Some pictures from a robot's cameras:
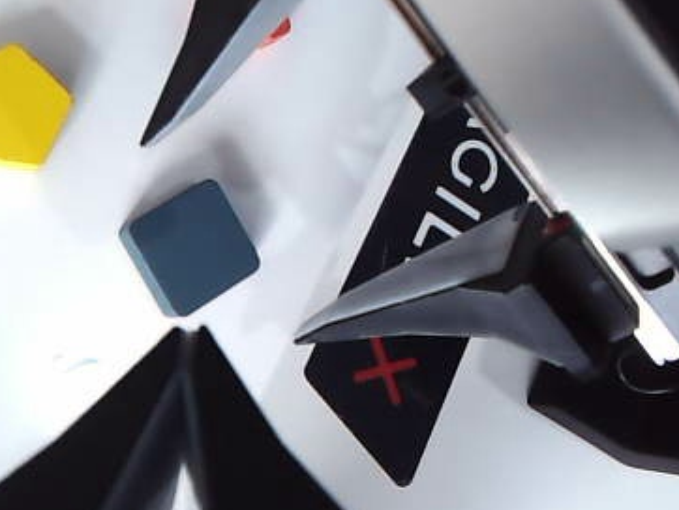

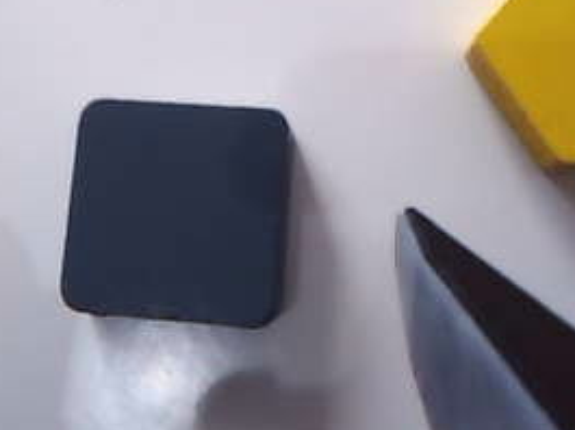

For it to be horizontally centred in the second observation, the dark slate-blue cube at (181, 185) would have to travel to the right.
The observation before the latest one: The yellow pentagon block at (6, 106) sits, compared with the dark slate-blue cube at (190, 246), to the left in the photo.
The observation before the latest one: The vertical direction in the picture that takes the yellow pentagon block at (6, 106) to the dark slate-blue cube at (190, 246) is down.
